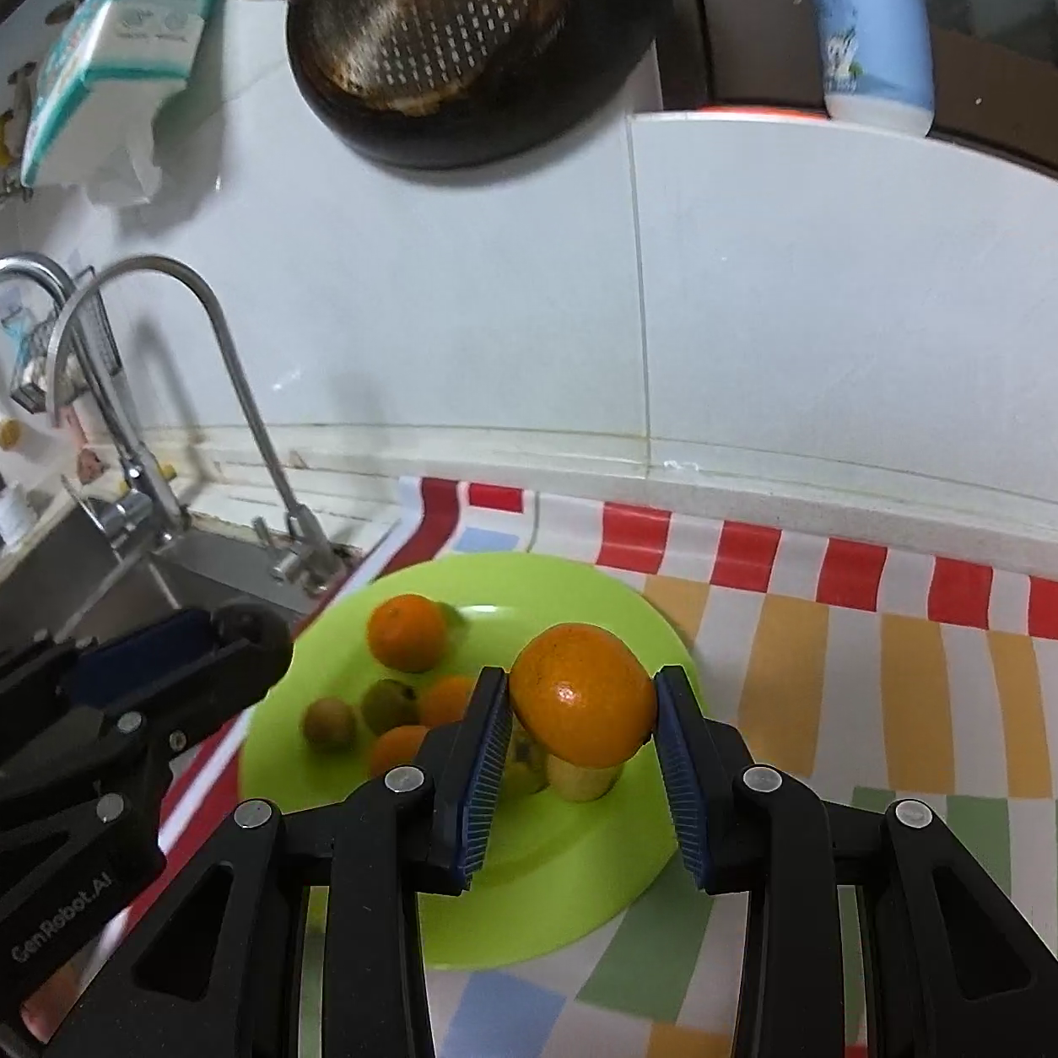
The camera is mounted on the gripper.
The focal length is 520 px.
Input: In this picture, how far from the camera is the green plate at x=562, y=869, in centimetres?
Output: about 16.5 cm
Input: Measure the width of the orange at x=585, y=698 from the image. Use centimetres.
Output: about 3.3 cm
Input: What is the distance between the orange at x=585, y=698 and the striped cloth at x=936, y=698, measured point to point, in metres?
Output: about 0.213 m
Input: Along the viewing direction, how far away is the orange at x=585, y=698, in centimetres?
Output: about 10.0 cm
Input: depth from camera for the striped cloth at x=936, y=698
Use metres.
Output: about 0.208 m
